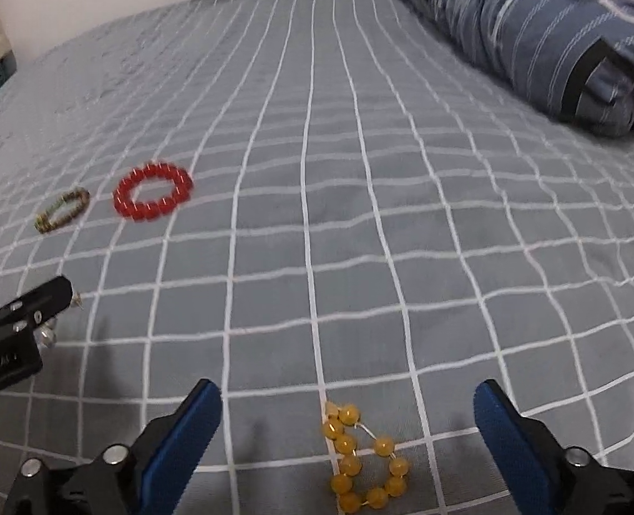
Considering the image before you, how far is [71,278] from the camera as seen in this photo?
0.686 ft

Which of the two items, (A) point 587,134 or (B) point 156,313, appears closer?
(B) point 156,313

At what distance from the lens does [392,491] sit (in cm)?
12.4

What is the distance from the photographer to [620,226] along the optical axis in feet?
0.669

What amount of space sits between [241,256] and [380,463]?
0.144 m

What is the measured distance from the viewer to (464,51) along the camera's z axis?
1.626 ft

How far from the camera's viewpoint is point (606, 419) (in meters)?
0.120

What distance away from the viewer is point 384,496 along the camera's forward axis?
0.122 meters

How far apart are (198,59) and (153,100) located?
17.8 cm

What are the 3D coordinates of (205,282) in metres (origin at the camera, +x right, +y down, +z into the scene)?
(-0.069, 0.014, 0.202)

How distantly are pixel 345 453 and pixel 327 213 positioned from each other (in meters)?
0.151

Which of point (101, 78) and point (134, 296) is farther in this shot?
point (101, 78)

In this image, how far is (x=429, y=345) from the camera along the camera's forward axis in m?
0.168

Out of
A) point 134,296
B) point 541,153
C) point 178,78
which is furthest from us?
point 178,78

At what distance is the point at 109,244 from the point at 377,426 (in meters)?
0.226

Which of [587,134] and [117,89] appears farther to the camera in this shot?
[117,89]

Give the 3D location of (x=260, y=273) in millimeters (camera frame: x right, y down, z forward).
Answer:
(-34, 9, 205)

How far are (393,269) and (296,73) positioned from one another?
36.6 centimetres

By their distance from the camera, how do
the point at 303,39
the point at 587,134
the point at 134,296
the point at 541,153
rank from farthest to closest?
the point at 303,39
the point at 587,134
the point at 541,153
the point at 134,296

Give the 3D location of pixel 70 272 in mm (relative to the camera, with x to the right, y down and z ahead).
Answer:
(-190, 6, 213)

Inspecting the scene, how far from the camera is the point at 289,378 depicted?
0.163 m

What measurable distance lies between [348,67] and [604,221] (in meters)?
0.390

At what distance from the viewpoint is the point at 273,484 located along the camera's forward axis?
0.130 metres
